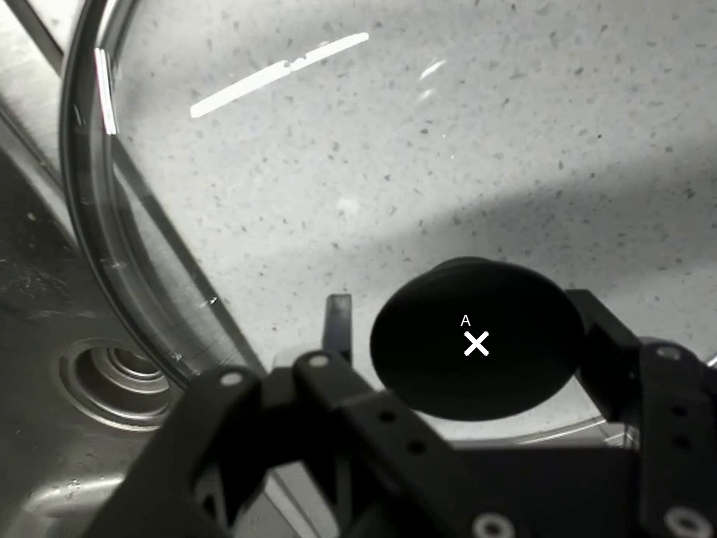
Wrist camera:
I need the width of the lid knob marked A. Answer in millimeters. 58 mm
